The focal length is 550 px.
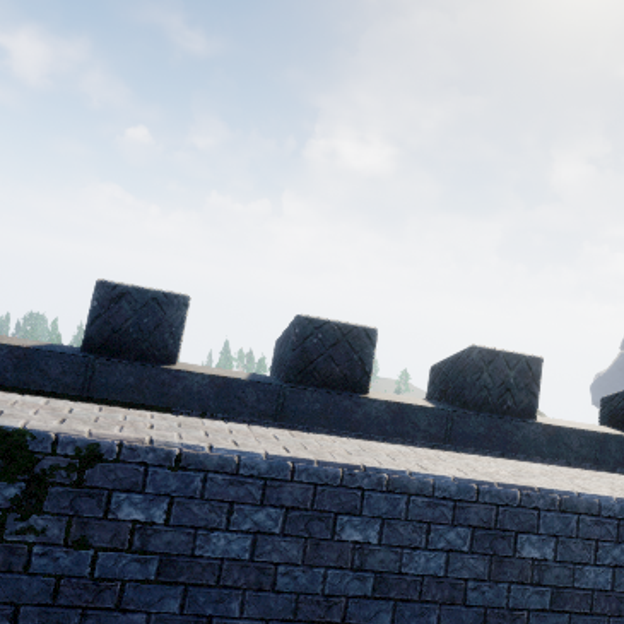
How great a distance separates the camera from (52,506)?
3776mm

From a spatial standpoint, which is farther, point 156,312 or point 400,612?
point 156,312

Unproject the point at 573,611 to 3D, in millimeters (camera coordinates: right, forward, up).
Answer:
(2059, 4714, -2328)

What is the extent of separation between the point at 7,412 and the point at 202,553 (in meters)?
1.68

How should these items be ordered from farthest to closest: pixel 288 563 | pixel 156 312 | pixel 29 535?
pixel 156 312 > pixel 288 563 > pixel 29 535

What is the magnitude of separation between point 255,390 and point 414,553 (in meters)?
4.09

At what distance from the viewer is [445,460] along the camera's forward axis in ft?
16.5

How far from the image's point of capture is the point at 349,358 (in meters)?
8.74

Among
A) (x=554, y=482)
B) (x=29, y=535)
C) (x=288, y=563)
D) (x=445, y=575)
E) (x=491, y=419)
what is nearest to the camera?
(x=29, y=535)

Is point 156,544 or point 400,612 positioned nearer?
point 156,544

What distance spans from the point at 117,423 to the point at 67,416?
0.36 m

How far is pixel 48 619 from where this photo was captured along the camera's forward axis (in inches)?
150

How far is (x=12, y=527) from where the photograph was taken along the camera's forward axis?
3.72 metres

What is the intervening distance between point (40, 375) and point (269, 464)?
469cm

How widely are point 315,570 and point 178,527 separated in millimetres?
1039

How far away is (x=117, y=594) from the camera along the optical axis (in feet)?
12.8

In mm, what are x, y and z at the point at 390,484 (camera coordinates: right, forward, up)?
(584, 4332, -1272)

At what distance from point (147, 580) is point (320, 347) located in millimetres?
5006

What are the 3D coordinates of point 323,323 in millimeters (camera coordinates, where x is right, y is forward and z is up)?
(174, 8629, -152)

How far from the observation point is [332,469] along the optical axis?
13.9 ft

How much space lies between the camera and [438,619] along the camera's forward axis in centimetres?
445

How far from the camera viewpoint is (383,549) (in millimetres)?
4331

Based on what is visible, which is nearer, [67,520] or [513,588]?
[67,520]
